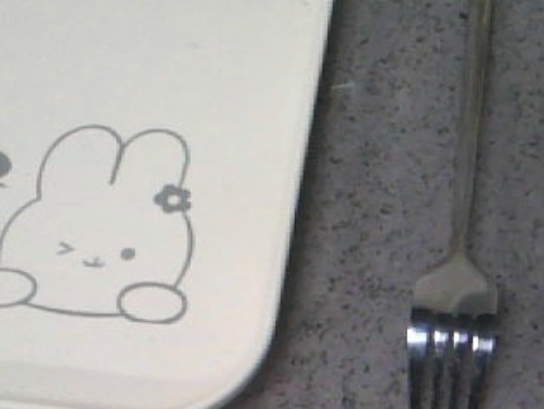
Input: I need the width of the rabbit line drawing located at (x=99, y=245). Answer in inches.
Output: 2.3 in
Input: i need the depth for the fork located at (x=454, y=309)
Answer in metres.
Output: 0.241 m
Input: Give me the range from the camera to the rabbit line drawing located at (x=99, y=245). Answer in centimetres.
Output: 26.5 cm
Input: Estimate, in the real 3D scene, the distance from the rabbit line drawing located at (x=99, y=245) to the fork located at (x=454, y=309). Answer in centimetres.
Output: 11.1 cm
